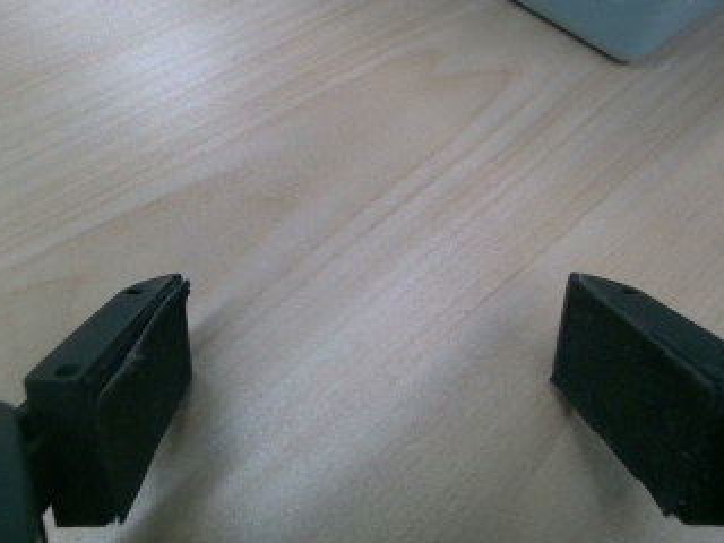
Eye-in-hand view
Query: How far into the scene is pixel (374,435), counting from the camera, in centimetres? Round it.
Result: Around 10 centimetres
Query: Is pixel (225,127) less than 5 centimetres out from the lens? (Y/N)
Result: N
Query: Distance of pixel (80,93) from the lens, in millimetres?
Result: Around 136 millimetres
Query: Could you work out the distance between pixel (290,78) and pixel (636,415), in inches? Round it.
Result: Around 5 inches
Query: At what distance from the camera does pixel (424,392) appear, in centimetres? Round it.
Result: Around 10 centimetres
